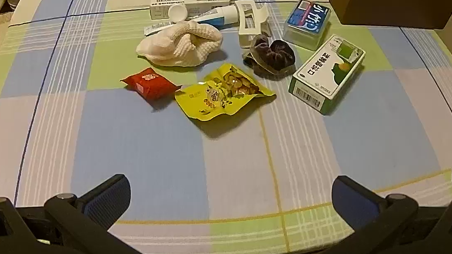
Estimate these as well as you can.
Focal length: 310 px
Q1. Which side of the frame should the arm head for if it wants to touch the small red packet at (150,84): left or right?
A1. left

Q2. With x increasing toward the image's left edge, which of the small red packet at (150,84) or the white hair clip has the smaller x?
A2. the white hair clip

